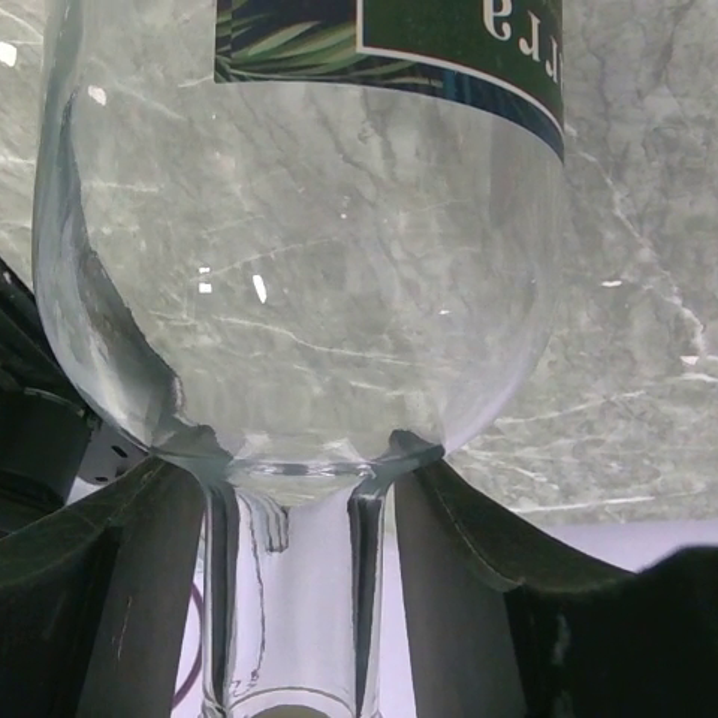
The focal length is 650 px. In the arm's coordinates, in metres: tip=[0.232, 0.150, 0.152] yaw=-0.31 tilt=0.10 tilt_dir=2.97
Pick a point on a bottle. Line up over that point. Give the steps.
Bottle: at (299, 205)
Spot straight below the gripper: (345, 112)
Offset right in the picture: about 0.005 m (measured parallel to the ground, though from here the point appears left of the landing spot)
Offset up in the picture: about 0.076 m (measured parallel to the ground, though from here the point appears below the landing spot)
Picture right, in the arm's axes = (cos(yaw), sin(yaw)) = (cos(-0.31), sin(-0.31)) = (0.952, -0.305)
Picture up, in the arm's axes = (-sin(yaw), cos(yaw)) = (0.305, 0.952)
Move = offset right * picture right + offset up * picture up = 0.005 * (0.952, -0.305) + 0.076 * (0.305, 0.952) = (0.028, 0.071) m
New position = tip + move = (0.232, 0.150) + (0.028, 0.071) = (0.260, 0.221) m
Distance to move = sqrt(0.028^2 + 0.071^2) = 0.076 m
Already lined up (within 0.02 m)? 0.076 >= 0.02, so no
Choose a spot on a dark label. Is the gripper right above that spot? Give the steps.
Dark label: at (462, 51)
Spot straight below the gripper: (345, 112)
Offset right in the picture: about 0.024 m
Offset up in the picture: about 0.088 m
Picture right, in the arm's axes = (cos(yaw), sin(yaw)) = (cos(-0.31), sin(-0.31)) = (0.952, -0.305)
Picture up, in the arm's axes = (-sin(yaw), cos(yaw)) = (0.305, 0.952)
Move = offset right * picture right + offset up * picture up = 0.024 * (0.952, -0.305) + 0.088 * (0.305, 0.952) = (0.050, 0.076) m
New position = tip + move = (0.232, 0.150) + (0.050, 0.076) = (0.282, 0.226) m
Distance to move = sqrt(0.050^2 + 0.076^2) = 0.091 m
Lined up (within 0.02 m)? 0.091 >= 0.02, so no
